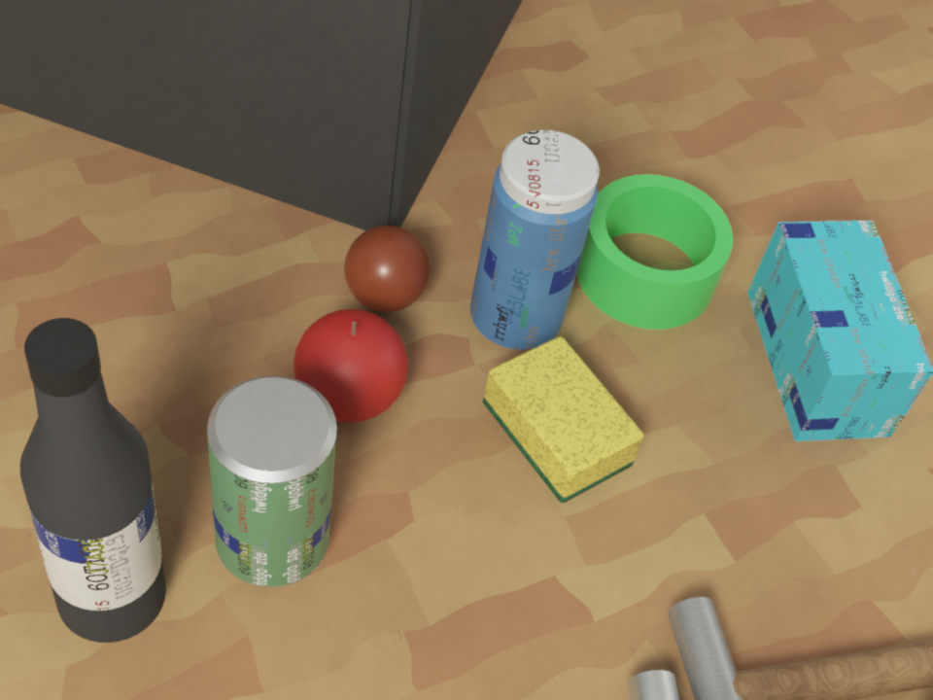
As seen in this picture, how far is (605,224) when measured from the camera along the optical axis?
940 millimetres

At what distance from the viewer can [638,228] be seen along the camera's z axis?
968 mm

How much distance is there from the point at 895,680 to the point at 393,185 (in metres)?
0.438

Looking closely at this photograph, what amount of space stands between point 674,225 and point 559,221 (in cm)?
18.9

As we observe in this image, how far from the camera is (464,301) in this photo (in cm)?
91.5

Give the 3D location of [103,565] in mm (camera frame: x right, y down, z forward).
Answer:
(-180, 107, 672)

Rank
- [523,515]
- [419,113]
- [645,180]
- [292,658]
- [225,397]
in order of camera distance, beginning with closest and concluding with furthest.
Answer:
[225,397] < [292,658] < [523,515] < [419,113] < [645,180]

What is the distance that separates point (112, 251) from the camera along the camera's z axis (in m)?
0.906

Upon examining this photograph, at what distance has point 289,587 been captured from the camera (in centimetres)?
77.3

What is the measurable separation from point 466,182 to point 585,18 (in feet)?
0.720

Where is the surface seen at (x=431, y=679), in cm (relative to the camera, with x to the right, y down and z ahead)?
(-1.9, 18.2, 75.0)

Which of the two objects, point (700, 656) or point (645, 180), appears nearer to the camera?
point (700, 656)

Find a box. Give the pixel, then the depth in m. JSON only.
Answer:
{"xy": [838, 331], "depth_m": 0.838}

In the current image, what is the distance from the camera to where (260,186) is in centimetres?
94.6

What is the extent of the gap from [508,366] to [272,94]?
234mm

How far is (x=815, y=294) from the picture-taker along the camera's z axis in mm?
855

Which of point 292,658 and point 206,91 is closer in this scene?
point 292,658

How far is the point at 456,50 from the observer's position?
3.030 ft
